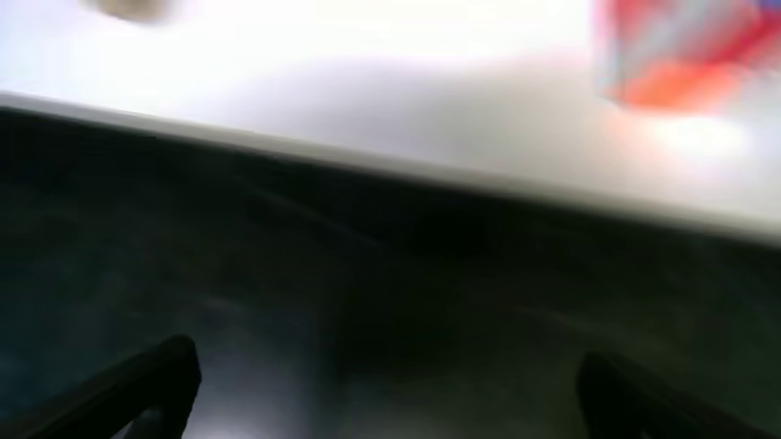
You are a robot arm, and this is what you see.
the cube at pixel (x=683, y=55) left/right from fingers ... right by 0.125 m
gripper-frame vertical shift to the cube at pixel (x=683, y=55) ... up by 0.057 m
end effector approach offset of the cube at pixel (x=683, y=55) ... 0.115 m
